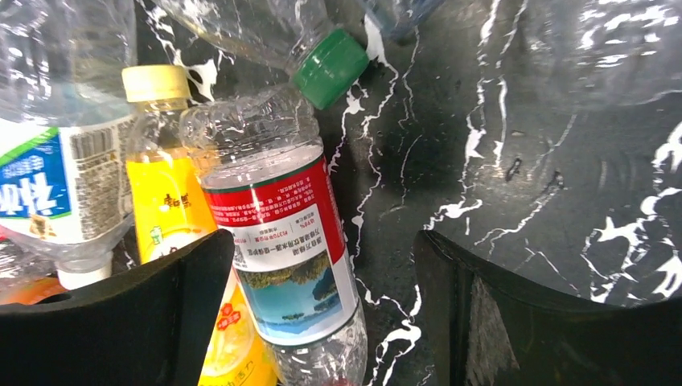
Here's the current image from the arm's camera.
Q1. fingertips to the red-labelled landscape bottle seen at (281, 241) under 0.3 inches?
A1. no

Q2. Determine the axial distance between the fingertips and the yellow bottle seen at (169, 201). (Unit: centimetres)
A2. 3.1 centimetres

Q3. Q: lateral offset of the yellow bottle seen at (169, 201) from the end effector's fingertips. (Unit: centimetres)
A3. 7.9 centimetres left

